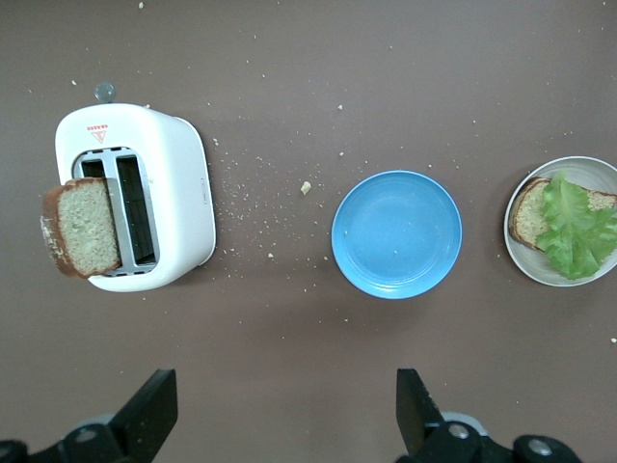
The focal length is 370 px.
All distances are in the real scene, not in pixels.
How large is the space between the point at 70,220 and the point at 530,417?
2.433 ft

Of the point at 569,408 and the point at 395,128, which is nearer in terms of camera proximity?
the point at 395,128

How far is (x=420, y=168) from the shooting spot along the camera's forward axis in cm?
57.0

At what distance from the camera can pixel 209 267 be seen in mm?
605

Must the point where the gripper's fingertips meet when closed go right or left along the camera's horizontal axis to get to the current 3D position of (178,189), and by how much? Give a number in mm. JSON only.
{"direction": "left", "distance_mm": 151}

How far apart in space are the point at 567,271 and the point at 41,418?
90.6 centimetres

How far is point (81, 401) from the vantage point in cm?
65.2

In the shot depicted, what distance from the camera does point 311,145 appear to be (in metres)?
0.57

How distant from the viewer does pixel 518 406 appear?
24.69 inches

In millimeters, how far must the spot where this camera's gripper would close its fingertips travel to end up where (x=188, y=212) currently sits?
355

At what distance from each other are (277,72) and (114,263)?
0.35 meters

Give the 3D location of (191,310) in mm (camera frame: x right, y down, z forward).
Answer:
(-200, 123, 618)

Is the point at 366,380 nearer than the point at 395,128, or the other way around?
the point at 395,128

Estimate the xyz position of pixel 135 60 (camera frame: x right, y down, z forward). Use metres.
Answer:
(-0.265, -0.263, 0.556)

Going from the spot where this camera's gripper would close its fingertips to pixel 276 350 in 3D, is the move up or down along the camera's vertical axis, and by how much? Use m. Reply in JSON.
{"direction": "down", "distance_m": 0.130}

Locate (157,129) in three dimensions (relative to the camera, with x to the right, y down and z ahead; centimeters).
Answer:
(-17.7, -12.1, 42.6)

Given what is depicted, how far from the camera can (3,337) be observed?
636 millimetres

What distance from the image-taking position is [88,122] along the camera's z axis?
0.41 meters

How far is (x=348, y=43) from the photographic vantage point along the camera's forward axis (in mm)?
544

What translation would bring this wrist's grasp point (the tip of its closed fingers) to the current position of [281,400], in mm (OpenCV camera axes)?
(-43, 221, 475)

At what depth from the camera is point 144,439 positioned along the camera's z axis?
4.74 inches

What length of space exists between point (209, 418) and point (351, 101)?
1.898 feet

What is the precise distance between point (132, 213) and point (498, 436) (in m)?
0.68

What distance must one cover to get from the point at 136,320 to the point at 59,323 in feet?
0.44

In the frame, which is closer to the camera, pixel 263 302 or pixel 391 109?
pixel 391 109
